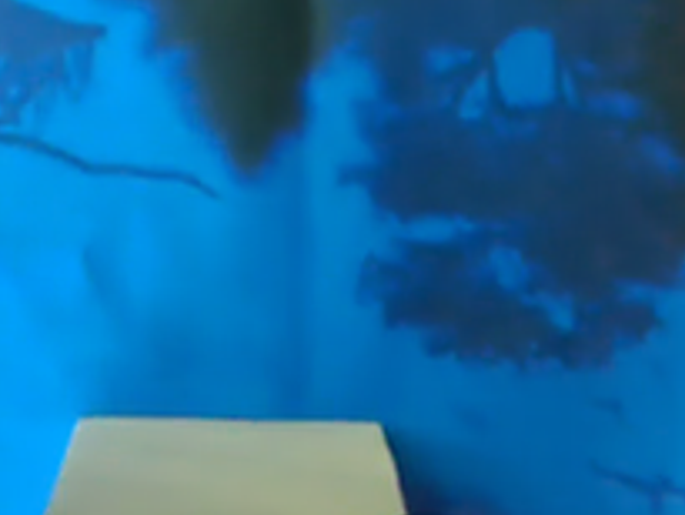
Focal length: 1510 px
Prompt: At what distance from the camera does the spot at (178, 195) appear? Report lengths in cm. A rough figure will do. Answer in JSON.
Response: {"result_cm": 28}

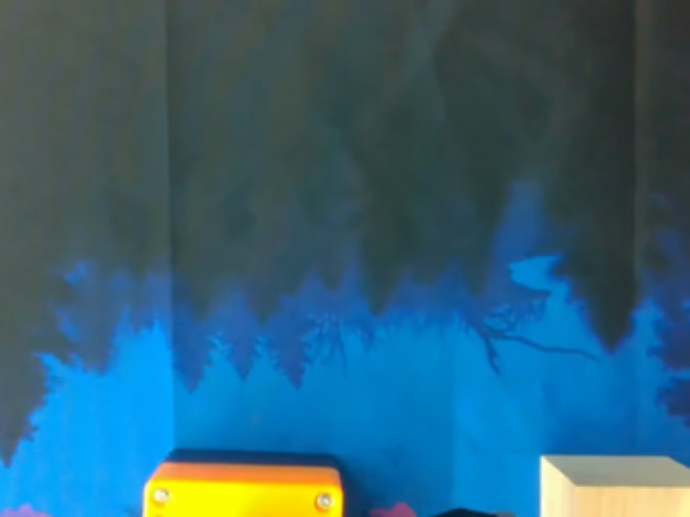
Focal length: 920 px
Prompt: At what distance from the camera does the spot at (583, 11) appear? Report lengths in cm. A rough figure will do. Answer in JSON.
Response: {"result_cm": 43}

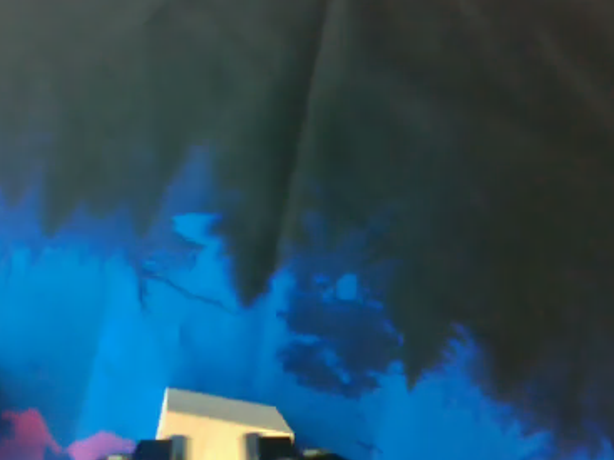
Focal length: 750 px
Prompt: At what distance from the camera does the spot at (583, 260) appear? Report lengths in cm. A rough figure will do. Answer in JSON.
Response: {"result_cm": 43}

